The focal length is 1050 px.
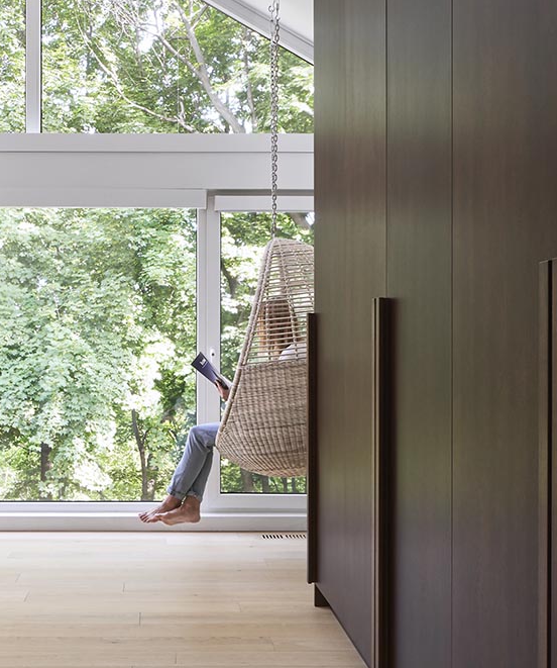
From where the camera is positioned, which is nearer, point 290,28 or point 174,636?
point 174,636

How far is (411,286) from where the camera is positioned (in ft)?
7.37

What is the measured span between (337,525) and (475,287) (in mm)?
1603

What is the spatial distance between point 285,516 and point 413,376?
129 inches

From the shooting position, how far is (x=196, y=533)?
5.30 m

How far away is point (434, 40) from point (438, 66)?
7cm

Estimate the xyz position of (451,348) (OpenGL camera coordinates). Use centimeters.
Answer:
(32, -3, -191)

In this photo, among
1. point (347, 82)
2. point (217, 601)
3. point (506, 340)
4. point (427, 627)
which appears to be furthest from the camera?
point (217, 601)

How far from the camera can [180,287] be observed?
5.56 m

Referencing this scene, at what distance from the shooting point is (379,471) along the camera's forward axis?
2473 millimetres

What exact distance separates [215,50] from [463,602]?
4.40 meters

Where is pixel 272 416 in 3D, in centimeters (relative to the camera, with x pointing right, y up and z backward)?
(-2, -34, -429)

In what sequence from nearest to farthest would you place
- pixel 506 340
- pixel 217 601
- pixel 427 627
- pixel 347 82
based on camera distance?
pixel 506 340 < pixel 427 627 < pixel 347 82 < pixel 217 601

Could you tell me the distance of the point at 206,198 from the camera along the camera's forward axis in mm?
5520

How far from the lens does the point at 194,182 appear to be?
5500 mm

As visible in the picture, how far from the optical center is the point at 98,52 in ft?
18.4

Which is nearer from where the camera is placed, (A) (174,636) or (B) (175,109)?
(A) (174,636)

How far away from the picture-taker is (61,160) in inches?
216

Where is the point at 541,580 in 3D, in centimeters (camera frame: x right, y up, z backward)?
(34, -32, -135)

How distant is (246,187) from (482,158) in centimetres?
384

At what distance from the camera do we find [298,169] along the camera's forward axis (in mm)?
5518

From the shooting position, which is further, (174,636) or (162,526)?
(162,526)

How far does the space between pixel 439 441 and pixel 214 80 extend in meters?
4.00
